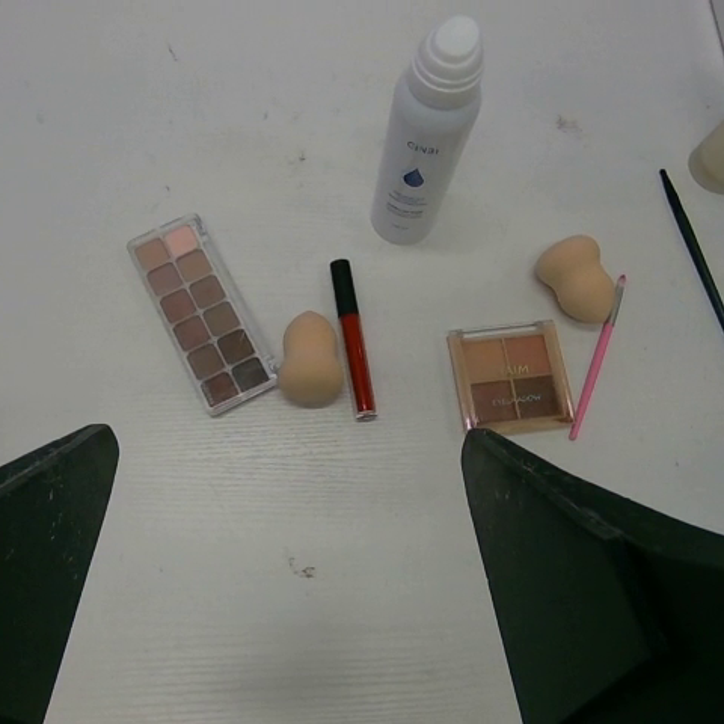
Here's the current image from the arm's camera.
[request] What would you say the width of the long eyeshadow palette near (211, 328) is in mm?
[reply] 51 millimeters
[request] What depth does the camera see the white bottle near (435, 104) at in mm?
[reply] 267 millimeters
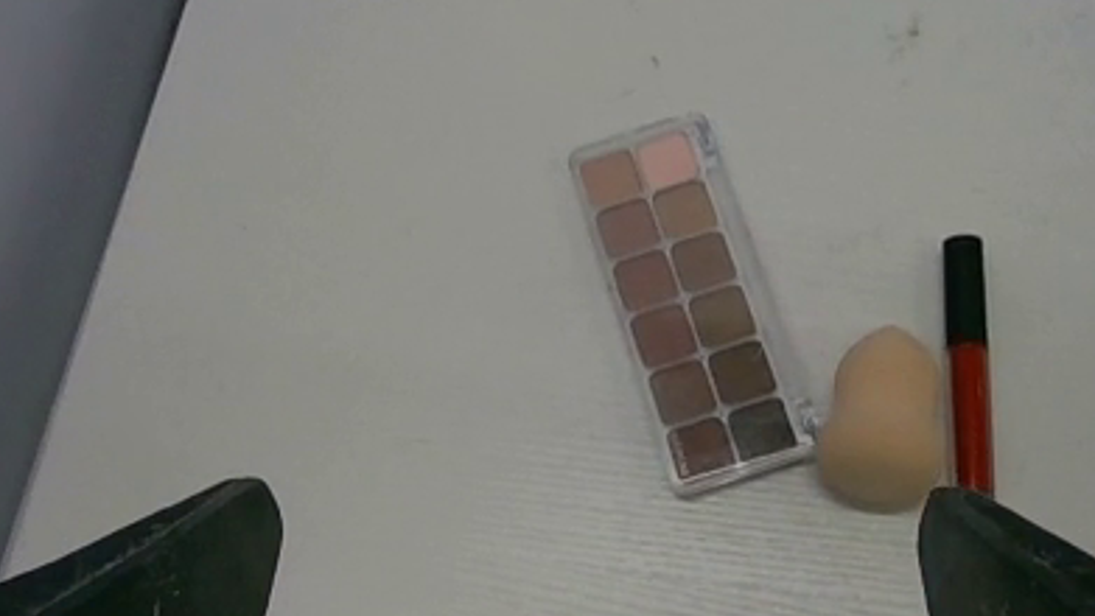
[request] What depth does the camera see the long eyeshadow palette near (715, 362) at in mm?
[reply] 365 millimeters
